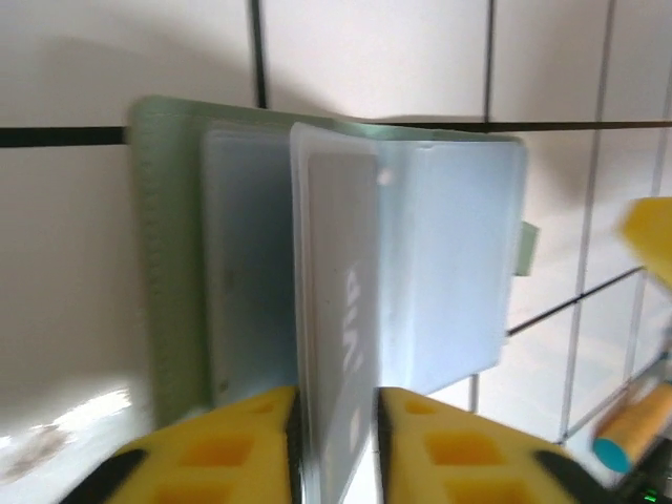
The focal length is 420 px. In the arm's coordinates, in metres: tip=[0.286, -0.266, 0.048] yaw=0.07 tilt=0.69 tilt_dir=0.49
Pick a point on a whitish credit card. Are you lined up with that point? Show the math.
Whitish credit card: at (336, 306)
Going straight down, the gripper lands at: (333, 400)
Gap right in the picture: about 0.004 m
Gap up in the picture: about 0.022 m
Picture right, in the arm's axes = (cos(yaw), sin(yaw)) = (cos(0.07), sin(0.07)) = (0.998, 0.070)
Picture up, in the arm's axes = (-sin(yaw), cos(yaw)) = (-0.070, 0.998)
Move = gap right * picture right + gap up * picture up = 0.004 * (0.998, 0.070) + 0.022 * (-0.070, 0.998) = (0.002, 0.022) m
Target = tip + move = (0.286, -0.266) + (0.002, 0.022) = (0.288, -0.244) m
Length of the move = sqrt(0.002^2 + 0.022^2) = 0.022 m
Lined up (within 0.02 m)? 0.022 >= 0.02, so no
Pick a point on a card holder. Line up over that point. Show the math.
Card holder: at (169, 263)
Going straight down, the gripper lands at: (333, 400)
Gap right in the picture: about -0.025 m
Gap up in the picture: about 0.031 m
Picture right, in the arm's axes = (cos(yaw), sin(yaw)) = (cos(0.07), sin(0.07)) = (0.998, 0.070)
Picture up, in the arm's axes = (-sin(yaw), cos(yaw)) = (-0.070, 0.998)
Move = gap right * picture right + gap up * picture up = -0.025 * (0.998, 0.070) + 0.031 * (-0.070, 0.998) = (-0.027, 0.029) m
Target = tip + move = (0.286, -0.266) + (-0.027, 0.029) = (0.259, -0.237) m
Length of the move = sqrt((-0.027)^2 + 0.029^2) = 0.040 m
Lined up before moving (within 0.02 m)? 0.040 >= 0.02, so no
